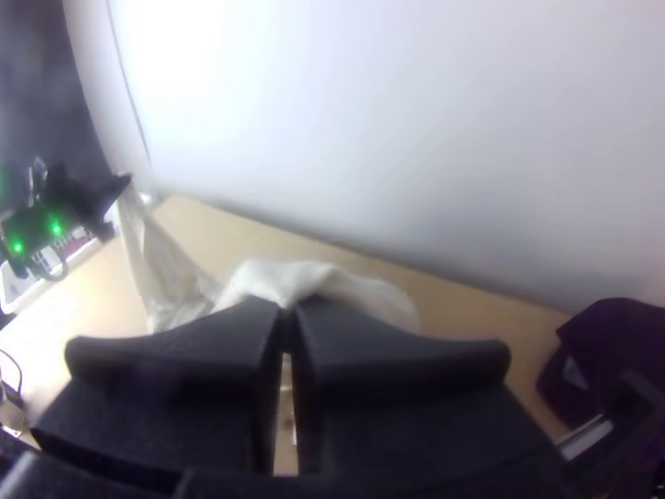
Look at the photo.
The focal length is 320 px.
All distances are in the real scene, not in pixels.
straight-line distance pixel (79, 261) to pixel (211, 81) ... 584 mm
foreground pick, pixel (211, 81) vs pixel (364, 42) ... pixel (364, 42)
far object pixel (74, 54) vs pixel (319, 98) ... pixel (74, 54)
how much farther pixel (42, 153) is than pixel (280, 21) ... 517 mm
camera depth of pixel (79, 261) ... 616 mm
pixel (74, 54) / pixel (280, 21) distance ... 1365 mm
